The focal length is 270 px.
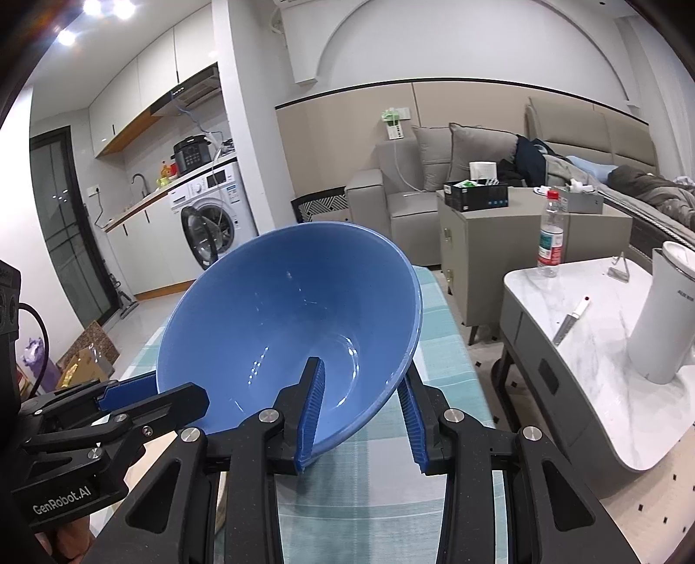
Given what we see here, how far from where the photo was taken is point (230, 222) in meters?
1.521

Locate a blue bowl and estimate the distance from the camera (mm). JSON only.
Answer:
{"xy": [283, 312], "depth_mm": 202}

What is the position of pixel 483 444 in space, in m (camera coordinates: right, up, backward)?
(0.036, -0.041, -0.063)

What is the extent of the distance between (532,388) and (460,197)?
1.759 ft

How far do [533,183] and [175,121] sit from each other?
2.861 metres

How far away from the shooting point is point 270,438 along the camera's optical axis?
7.0 cm

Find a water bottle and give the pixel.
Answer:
[551, 234]

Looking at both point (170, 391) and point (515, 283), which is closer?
point (170, 391)

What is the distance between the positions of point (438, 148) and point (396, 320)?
1.663 meters

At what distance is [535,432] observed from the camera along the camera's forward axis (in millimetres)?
63

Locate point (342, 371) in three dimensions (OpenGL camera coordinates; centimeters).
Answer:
(-1.2, -4.7, -17.2)

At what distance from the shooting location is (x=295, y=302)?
201mm

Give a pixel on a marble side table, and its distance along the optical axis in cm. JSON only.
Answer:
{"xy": [577, 372], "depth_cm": 32.8}

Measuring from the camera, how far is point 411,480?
20.5 cm

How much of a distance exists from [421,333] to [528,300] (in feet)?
1.072

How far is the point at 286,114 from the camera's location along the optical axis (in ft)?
5.270

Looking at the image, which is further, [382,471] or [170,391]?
[382,471]

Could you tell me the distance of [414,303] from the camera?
0.400 ft

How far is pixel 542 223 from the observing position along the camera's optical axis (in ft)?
1.764

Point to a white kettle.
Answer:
(664, 322)

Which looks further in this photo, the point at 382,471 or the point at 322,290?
the point at 382,471

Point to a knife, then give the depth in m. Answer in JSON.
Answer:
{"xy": [569, 324], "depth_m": 0.417}
